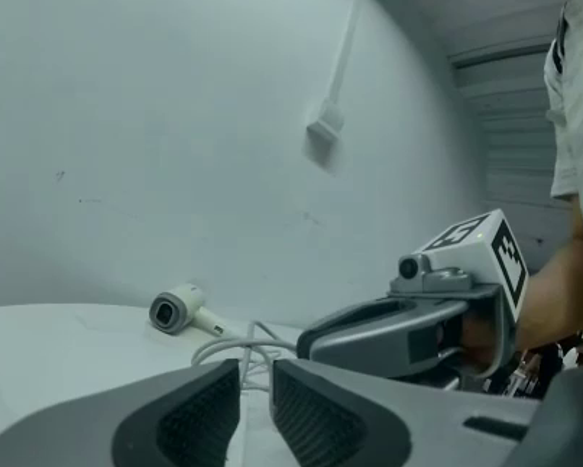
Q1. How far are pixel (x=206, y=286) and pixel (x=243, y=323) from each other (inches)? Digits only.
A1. 5.3

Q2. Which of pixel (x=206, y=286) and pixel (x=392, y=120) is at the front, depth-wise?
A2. pixel (x=206, y=286)

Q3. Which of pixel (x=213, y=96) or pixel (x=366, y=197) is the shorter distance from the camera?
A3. pixel (x=213, y=96)

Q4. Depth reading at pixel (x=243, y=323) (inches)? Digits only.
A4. 19.7

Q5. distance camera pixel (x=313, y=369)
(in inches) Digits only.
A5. 3.6

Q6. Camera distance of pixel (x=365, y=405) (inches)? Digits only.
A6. 2.4

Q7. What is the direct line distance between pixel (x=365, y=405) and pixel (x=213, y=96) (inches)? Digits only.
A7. 21.9

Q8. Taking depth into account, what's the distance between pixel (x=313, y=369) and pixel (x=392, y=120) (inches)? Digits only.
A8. 38.1

